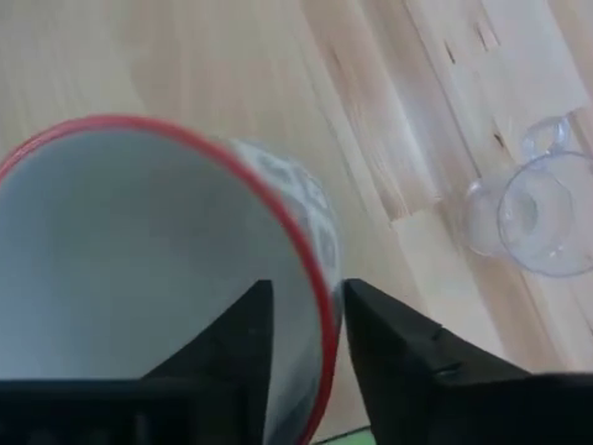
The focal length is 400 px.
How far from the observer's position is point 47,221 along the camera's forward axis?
0.108 meters

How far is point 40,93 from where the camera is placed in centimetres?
19.3

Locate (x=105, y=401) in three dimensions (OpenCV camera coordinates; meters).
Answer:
(-0.017, 0.016, 0.034)

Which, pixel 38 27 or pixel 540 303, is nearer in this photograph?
pixel 38 27

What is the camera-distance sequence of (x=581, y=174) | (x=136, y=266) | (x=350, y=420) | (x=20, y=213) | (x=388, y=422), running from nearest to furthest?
(x=388, y=422), (x=20, y=213), (x=136, y=266), (x=350, y=420), (x=581, y=174)

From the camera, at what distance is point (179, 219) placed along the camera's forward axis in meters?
0.124

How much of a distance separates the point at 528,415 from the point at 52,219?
0.116m

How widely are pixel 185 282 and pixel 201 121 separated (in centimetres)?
8.9

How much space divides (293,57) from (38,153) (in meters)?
0.124

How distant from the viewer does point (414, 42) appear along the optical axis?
329 millimetres

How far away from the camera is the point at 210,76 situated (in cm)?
18.8

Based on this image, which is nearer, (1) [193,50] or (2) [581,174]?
(1) [193,50]

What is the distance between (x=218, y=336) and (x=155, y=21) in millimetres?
176

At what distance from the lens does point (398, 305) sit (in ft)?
0.289

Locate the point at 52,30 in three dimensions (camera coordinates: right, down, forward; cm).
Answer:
(-12.3, -9.7, 19.3)

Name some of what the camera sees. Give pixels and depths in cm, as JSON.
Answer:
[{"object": "white ceramic patterned mug", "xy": [140, 267], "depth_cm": 12.7}]

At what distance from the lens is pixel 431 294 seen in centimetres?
32.8

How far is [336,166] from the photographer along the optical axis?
0.606 ft
